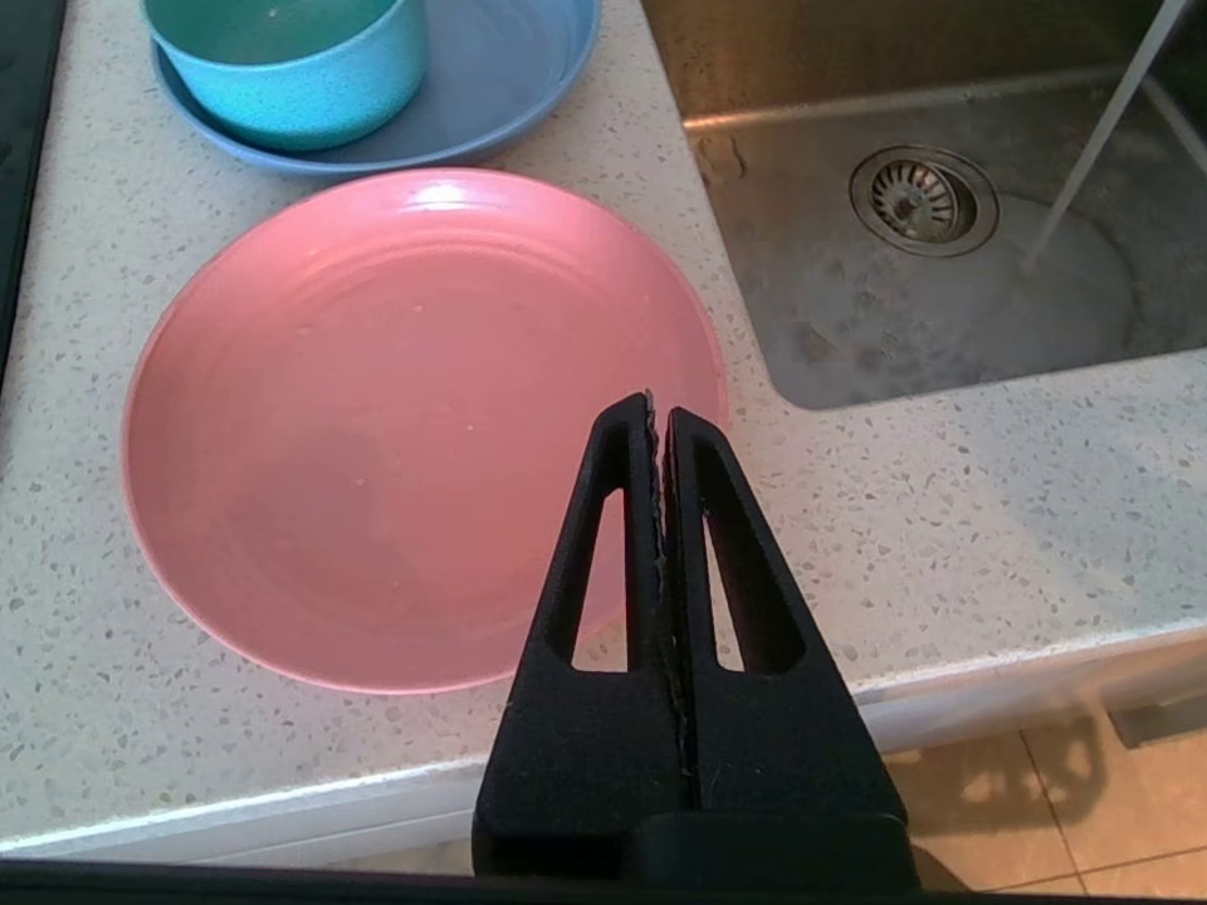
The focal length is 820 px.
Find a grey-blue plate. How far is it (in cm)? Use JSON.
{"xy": [509, 45], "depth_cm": 39.6}
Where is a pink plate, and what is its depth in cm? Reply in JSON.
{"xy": [392, 353], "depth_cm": 31.4}
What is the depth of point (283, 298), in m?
0.315
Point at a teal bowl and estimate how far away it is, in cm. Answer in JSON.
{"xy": [297, 67], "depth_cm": 31.3}
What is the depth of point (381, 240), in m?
0.327
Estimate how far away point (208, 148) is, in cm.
36.3
